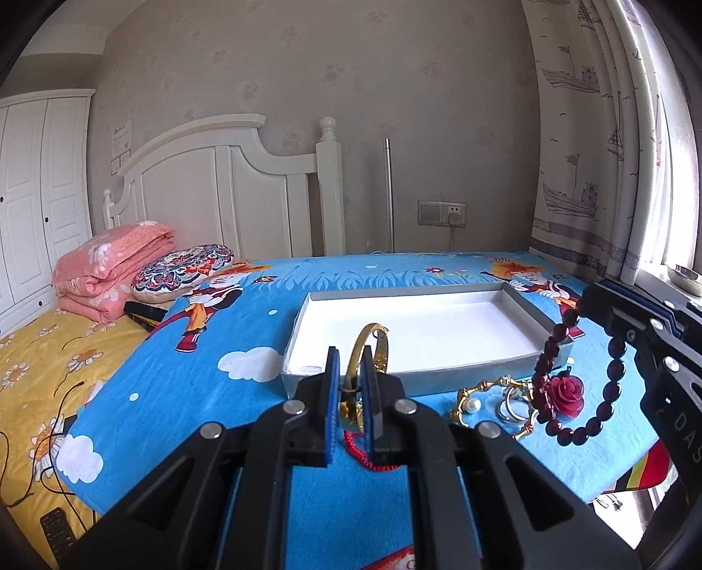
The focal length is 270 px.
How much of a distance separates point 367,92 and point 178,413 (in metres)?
1.01

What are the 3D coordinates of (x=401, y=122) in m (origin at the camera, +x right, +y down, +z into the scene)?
(0.175, -0.572, 0.792)

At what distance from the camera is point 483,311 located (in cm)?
34.0

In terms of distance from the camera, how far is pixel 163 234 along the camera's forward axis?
1.01m

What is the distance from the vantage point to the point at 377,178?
883mm

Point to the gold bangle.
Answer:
[354, 359]

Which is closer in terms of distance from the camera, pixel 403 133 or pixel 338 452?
pixel 338 452

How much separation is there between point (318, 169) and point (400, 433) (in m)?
0.90

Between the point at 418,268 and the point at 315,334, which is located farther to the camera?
the point at 418,268

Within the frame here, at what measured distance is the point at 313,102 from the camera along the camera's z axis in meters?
0.81

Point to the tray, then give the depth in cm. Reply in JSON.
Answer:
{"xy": [421, 338], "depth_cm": 29.7}

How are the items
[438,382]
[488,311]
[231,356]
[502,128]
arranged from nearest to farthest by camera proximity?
1. [438,382]
2. [231,356]
3. [488,311]
4. [502,128]

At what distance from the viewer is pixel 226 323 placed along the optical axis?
0.35 metres

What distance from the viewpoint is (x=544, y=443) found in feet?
0.47

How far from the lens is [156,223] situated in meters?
0.98

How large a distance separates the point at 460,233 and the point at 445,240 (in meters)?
0.06

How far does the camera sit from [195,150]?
0.91 m

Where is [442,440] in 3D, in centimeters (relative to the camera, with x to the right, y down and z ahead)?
(2.5, 4.1, 6.1)

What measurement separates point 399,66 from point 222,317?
96.5cm
